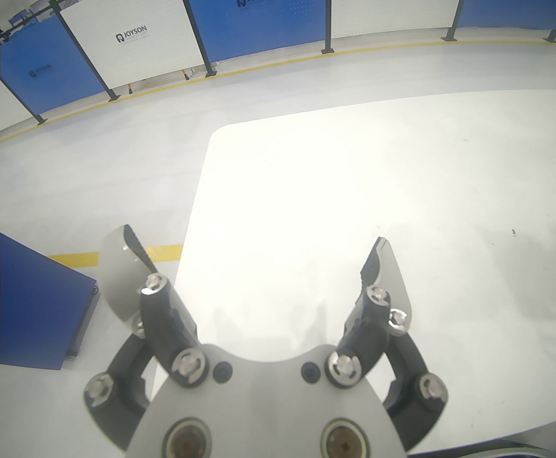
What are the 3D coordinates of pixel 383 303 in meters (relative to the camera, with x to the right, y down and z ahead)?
(0.046, 0.030, 0.083)

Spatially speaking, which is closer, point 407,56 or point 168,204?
point 168,204

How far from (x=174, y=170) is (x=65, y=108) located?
3145 mm

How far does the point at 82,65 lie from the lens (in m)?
2.436

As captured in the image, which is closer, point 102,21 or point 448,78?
point 448,78

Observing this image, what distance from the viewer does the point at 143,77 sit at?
2696mm

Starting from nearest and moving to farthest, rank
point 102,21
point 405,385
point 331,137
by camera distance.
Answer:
1. point 405,385
2. point 331,137
3. point 102,21

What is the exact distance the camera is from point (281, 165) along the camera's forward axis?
1.353 feet

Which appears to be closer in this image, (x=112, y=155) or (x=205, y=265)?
(x=205, y=265)

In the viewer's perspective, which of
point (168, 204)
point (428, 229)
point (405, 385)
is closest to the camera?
point (405, 385)

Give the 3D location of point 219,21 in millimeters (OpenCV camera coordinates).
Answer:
(-574, -2326, 2193)

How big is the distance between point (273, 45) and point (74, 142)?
2668 millimetres

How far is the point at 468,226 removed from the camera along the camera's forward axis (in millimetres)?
279

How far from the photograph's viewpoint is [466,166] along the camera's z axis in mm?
337

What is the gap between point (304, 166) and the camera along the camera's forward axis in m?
0.400

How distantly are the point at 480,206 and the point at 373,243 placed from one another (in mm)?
178

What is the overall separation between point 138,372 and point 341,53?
10.670ft

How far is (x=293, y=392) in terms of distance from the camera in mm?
55

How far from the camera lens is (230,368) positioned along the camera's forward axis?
60mm

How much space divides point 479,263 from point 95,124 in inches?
141.88

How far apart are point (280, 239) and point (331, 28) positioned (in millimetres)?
3074

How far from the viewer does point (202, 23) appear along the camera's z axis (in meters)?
2.197

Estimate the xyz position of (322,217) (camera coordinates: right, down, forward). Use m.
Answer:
(0.082, -0.017, 0.327)
